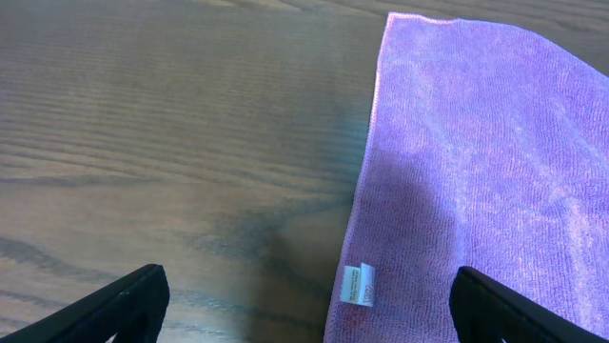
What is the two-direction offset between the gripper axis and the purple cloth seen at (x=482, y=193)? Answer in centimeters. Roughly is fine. To center the purple cloth seen at (x=482, y=193) on the tool axis, the gripper moves 12cm to the right and 4cm down.
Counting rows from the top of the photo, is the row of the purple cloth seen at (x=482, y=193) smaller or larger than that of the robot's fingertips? The row number is smaller for the purple cloth seen at (x=482, y=193).
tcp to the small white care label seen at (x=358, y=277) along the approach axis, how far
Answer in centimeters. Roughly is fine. Approx. 7cm.
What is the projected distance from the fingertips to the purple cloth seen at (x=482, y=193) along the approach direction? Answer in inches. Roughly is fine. 4in more.
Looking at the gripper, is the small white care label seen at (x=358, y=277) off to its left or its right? I'd say right.
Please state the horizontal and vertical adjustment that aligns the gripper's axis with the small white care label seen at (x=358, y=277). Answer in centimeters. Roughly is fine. The gripper should go 3cm to the right and 7cm down.
